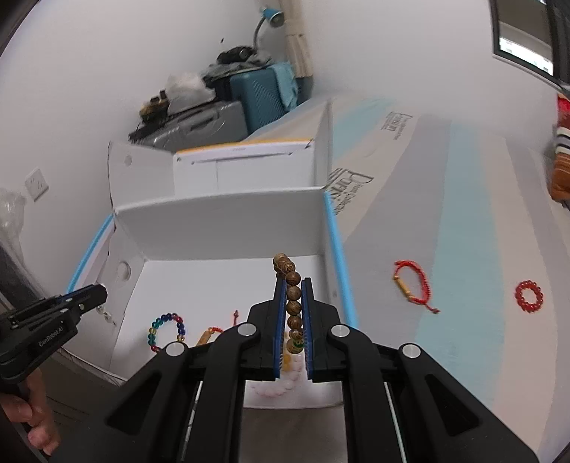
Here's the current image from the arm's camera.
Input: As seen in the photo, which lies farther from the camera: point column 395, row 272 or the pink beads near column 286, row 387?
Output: Point column 395, row 272 is further.
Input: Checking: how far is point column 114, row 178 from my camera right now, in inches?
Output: About 11.8 in from the camera.
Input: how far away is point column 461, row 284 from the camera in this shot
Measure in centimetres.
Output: About 26.7 cm from the camera.
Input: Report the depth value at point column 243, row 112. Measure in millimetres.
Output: Around 899 mm.
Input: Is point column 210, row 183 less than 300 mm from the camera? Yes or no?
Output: no
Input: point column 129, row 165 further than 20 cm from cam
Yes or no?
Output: yes
